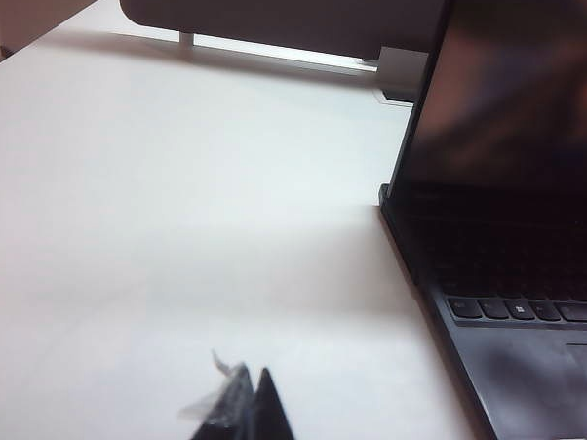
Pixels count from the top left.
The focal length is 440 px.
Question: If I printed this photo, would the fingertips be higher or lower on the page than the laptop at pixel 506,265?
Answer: lower

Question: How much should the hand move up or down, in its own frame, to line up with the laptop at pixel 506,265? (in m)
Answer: down: 0.122

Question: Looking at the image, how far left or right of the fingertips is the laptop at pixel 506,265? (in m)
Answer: right: 0.167

